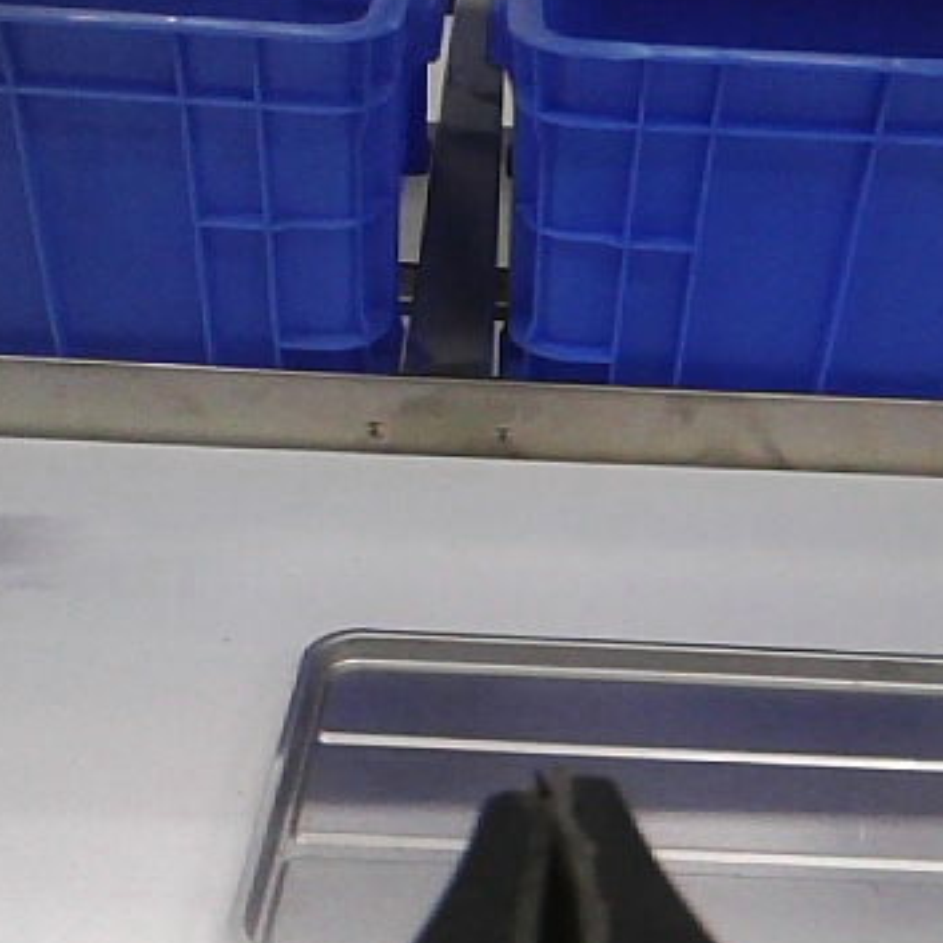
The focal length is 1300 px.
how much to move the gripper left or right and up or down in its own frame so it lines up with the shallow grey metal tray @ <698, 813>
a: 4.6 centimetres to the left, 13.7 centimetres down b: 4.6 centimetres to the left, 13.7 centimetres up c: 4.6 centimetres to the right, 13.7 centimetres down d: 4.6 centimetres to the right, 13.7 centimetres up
c: 4.6 centimetres to the right, 13.7 centimetres down
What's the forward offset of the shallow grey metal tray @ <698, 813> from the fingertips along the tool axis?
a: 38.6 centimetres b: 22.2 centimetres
b: 22.2 centimetres
